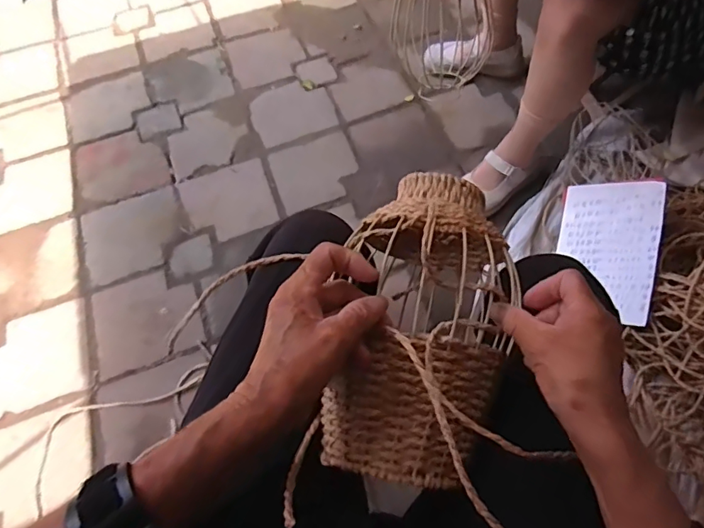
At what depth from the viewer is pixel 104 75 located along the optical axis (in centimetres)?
139.3

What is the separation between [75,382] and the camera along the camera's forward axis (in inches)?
38.71

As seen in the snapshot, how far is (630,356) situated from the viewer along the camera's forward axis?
31.81 inches

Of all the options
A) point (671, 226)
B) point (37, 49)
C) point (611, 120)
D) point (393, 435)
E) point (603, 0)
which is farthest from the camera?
point (37, 49)

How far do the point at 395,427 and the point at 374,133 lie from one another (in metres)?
0.94

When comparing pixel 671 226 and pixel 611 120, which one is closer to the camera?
pixel 671 226

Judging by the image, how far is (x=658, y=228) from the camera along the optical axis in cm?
79.2

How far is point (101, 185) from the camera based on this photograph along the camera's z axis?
3.987 ft

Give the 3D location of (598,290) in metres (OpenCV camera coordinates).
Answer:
(0.255, 0.028, 0.487)

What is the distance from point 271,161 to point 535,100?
0.62 m

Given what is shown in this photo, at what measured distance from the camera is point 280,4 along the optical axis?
148.3 cm

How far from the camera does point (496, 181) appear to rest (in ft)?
3.28

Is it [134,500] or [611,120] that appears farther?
[611,120]

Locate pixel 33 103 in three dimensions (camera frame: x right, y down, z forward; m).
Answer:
(-0.798, -0.416, 1.382)

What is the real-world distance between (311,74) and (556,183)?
0.70 meters

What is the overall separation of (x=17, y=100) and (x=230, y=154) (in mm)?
615

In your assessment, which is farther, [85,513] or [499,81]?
[499,81]

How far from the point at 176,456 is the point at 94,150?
1.15 m

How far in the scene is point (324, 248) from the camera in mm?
360

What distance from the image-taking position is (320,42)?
1.37 meters

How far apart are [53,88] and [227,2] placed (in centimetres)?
52.3

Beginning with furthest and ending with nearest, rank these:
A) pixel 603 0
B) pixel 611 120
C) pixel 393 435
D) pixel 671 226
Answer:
pixel 611 120 → pixel 671 226 → pixel 603 0 → pixel 393 435

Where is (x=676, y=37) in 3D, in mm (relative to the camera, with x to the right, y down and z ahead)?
(534, -373, 736)
